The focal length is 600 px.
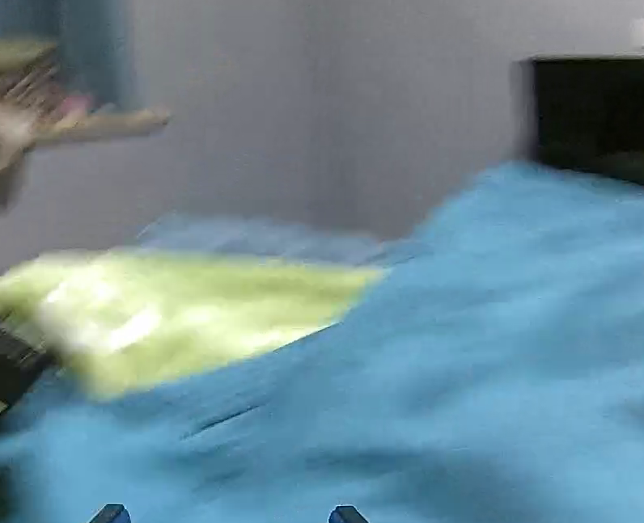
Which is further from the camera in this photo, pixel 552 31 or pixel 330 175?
pixel 330 175

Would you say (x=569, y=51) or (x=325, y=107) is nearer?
(x=569, y=51)

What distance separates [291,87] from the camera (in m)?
2.493

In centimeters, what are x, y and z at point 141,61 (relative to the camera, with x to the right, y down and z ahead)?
(-61.1, -74.2, 199.0)

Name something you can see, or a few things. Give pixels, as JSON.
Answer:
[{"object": "teal garment", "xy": [430, 394]}]

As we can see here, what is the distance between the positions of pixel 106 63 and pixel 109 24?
148mm

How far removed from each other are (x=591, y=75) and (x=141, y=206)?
157.5 cm

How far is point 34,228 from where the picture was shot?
5.619ft

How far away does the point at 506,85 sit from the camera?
2064 mm

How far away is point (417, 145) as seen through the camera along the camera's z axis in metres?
2.338

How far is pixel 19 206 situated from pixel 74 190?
0.666ft

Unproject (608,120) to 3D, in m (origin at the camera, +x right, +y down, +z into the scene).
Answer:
(0.911, -0.480, 1.705)

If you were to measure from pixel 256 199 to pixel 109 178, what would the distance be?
2.174ft

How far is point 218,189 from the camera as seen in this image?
7.405ft

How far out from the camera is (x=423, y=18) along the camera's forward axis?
7.280 feet

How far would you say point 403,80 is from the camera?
232.9cm

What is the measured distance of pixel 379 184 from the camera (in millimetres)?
2484
